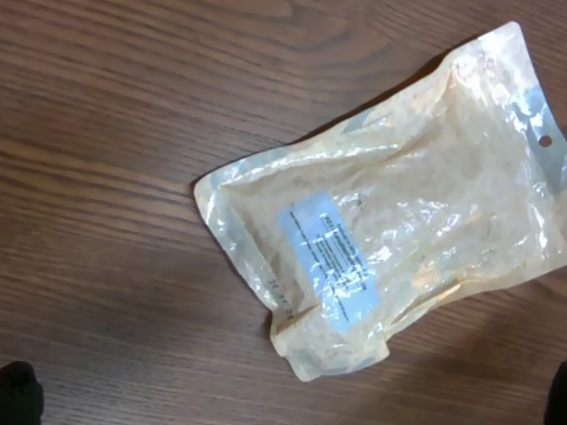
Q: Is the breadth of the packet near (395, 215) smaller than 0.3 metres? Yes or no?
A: yes
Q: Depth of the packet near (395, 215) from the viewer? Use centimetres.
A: Close to 26.2 centimetres.
